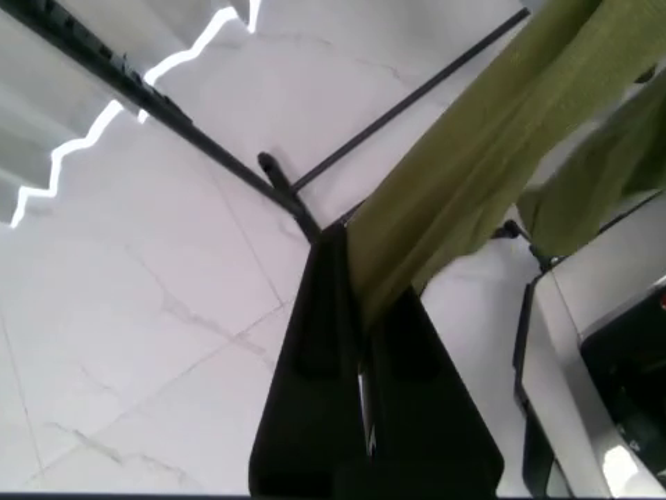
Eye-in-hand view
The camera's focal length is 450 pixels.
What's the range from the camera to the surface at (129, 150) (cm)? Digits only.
125.2
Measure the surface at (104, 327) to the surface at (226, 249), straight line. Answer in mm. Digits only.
398
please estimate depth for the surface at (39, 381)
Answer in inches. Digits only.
46.0
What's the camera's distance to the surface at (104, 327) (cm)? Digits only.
115.1
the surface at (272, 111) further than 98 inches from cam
No.
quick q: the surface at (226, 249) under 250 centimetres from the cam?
Yes.
